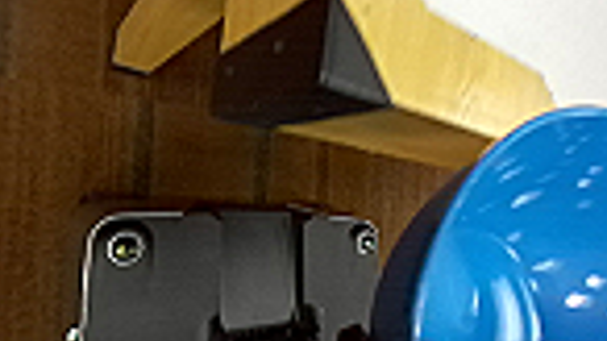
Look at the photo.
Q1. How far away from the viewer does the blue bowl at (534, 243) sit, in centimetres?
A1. 18.4 centimetres

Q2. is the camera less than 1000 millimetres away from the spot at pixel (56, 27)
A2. yes

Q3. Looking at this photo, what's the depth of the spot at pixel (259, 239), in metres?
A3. 0.781 metres

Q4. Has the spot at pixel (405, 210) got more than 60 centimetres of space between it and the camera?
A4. yes

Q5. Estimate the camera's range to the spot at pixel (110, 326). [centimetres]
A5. 57.8 centimetres

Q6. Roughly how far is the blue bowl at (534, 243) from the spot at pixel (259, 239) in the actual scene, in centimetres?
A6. 64.0 centimetres

